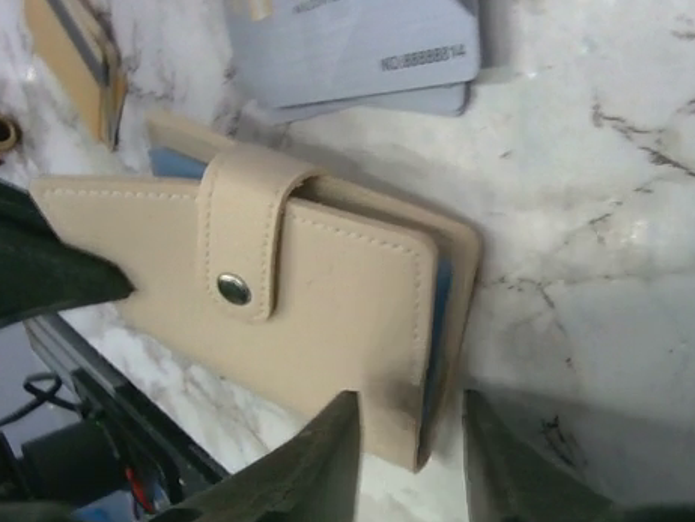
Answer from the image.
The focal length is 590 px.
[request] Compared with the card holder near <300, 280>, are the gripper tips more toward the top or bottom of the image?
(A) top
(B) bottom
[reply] (B) bottom
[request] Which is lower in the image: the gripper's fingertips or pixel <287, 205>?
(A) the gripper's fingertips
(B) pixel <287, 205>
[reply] (A) the gripper's fingertips
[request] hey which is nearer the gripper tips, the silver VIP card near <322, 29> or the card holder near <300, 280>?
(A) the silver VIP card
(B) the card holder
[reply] (B) the card holder
